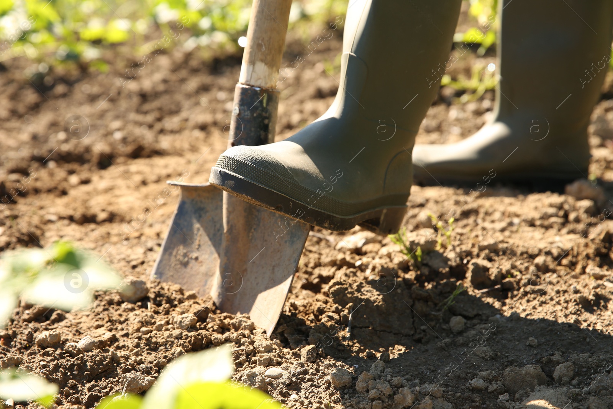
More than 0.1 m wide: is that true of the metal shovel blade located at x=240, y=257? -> Yes
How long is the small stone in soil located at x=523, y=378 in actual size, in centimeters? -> Roughly 5.2 cm
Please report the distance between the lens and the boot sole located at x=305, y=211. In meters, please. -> Roughly 0.896 m
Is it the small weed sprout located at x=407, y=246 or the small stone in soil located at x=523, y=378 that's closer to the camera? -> The small stone in soil
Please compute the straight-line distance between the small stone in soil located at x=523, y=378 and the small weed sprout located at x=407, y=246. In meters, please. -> Roughly 0.291 m
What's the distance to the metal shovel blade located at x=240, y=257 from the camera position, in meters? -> Roughly 0.998 m
